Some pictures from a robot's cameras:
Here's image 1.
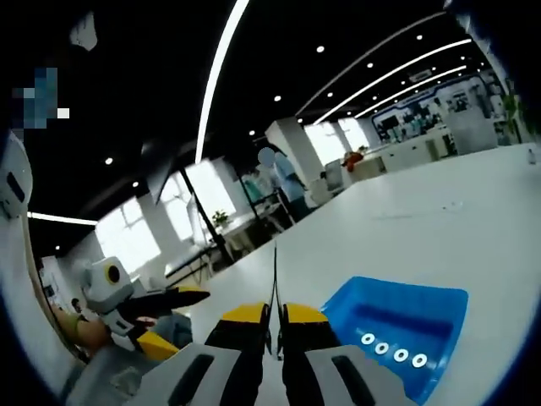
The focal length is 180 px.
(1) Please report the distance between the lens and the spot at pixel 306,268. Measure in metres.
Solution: The depth is 0.428 m.
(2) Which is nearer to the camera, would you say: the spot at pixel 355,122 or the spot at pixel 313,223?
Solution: It looks like the spot at pixel 313,223 is nearer.
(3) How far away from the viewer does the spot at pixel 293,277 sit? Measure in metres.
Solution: The camera is 0.408 m from the spot at pixel 293,277.
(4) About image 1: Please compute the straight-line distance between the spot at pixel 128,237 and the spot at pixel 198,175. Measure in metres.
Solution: approx 2.353 m
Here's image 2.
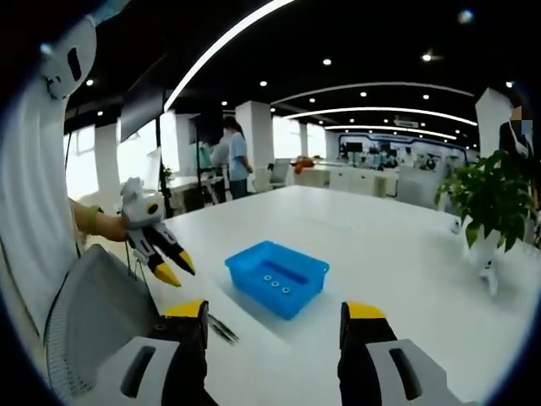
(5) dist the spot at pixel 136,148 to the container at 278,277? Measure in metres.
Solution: Around 4.388 m, point to point.
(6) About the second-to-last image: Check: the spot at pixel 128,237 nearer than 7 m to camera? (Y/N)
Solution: Y
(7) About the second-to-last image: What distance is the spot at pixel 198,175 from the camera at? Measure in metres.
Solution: The spot at pixel 198,175 sits about 4.064 m away.
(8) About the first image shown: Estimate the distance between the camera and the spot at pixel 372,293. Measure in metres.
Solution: Roughly 0.195 m from the viewpoint.
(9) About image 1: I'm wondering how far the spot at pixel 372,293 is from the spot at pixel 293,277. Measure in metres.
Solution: roughly 0.233 m
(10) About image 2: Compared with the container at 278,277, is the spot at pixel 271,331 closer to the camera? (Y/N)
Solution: Y
